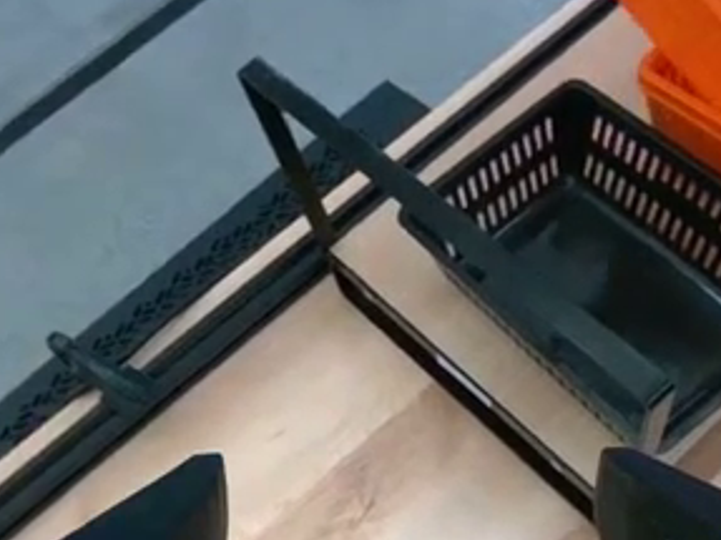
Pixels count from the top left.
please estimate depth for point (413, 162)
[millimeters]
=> Roughly 499 mm.
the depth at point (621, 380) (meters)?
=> Roughly 0.231 m.
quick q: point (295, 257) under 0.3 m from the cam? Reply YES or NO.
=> NO.
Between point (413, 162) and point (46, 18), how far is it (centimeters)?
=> Roughly 186.1 cm.
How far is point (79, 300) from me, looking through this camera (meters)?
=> Roughly 1.585 m.
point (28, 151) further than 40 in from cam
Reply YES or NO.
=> YES.
